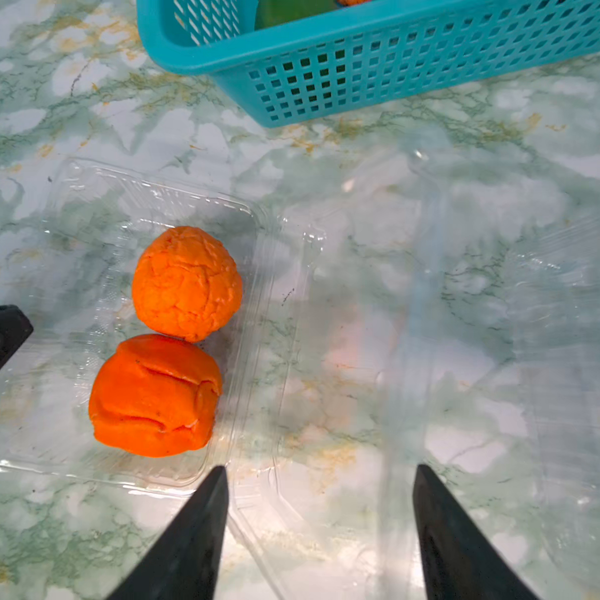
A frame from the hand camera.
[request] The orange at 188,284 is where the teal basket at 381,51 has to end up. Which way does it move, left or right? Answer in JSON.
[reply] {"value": "left"}
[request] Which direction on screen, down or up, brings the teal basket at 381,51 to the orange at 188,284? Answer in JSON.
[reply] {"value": "down"}
